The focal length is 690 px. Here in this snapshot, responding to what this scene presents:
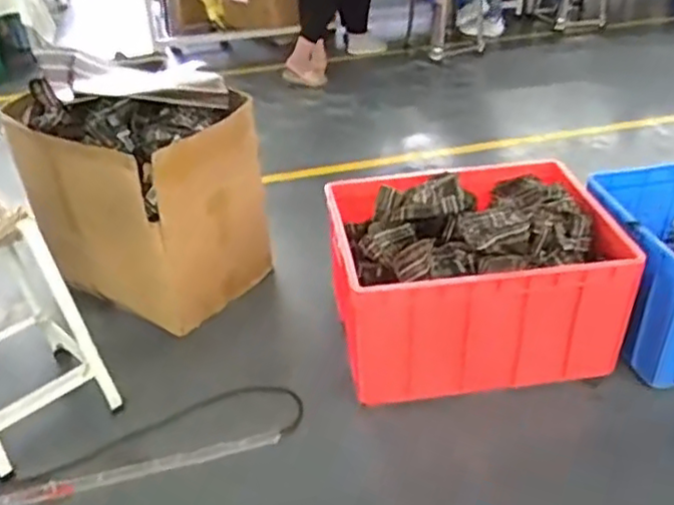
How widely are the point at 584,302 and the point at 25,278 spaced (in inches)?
55.77

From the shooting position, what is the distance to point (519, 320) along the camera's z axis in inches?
64.82

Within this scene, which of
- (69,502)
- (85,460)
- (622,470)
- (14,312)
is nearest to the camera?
(69,502)

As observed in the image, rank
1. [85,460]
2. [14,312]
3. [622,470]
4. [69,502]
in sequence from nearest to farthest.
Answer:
[69,502], [85,460], [622,470], [14,312]

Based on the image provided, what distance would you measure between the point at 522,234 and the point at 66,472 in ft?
4.109

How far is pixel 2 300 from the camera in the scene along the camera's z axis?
225.5 cm

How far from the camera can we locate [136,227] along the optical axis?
1795 mm

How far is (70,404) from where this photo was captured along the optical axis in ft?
5.502

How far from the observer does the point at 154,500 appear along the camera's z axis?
1.619 m

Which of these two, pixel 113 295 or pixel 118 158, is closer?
pixel 118 158

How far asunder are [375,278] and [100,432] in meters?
0.799

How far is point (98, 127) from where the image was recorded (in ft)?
5.931

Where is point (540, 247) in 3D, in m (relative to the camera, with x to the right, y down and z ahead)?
(0.493, -0.011, 1.682)

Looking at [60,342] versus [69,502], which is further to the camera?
[60,342]

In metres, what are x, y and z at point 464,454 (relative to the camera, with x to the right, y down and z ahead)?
(0.341, 0.539, 1.840)

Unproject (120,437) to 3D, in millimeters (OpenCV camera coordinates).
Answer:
(-558, 478, 1774)

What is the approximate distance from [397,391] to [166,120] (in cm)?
96.4

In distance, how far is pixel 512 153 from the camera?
2.865m

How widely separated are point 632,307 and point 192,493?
45.27 inches

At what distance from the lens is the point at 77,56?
190.6cm

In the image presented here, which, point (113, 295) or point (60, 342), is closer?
point (60, 342)

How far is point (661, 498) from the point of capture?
6.317 feet

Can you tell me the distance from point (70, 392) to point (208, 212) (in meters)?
0.582
